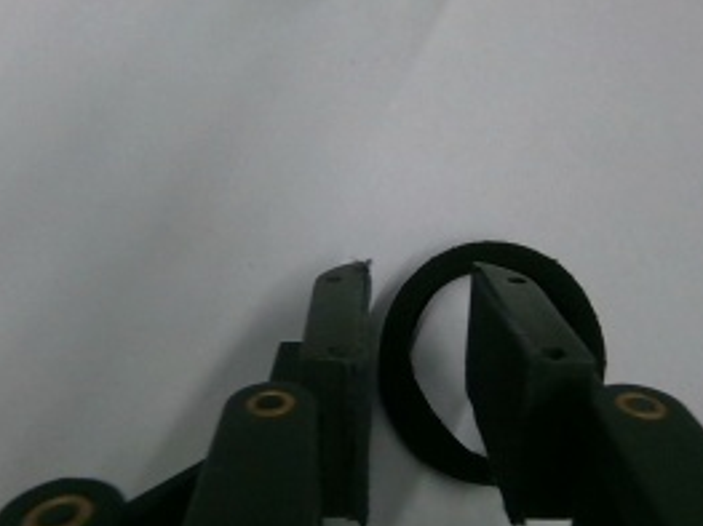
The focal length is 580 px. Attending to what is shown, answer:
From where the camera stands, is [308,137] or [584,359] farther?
[308,137]

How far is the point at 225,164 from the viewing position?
0.13 meters

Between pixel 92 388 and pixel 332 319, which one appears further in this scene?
pixel 92 388

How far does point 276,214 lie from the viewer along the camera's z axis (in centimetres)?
12.4

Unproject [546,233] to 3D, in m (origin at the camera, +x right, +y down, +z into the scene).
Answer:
(0.044, -0.007, 0.130)

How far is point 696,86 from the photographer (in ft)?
0.48

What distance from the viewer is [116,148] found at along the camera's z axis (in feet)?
0.41

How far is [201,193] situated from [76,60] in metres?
0.04

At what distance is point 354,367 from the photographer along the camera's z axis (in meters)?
0.07

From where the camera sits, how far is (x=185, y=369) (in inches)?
4.47

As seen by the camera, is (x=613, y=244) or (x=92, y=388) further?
(x=613, y=244)

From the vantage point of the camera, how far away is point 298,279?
121mm

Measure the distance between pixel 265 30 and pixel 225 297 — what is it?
0.06m

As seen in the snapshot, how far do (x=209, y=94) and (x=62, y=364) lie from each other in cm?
6.4

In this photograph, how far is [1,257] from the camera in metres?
0.12

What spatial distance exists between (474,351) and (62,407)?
77mm

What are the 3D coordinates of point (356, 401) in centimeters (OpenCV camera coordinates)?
(0.1, 1.8, 7.4)
